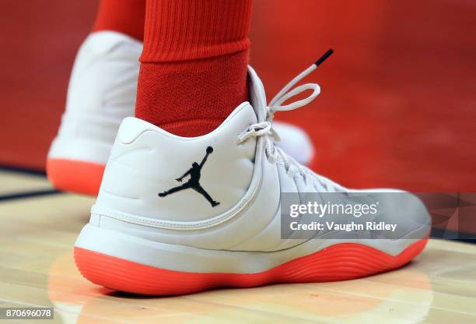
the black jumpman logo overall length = 5.9 centimeters
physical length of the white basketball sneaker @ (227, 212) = 28.9 centimeters
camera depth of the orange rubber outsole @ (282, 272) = 91.7 centimeters
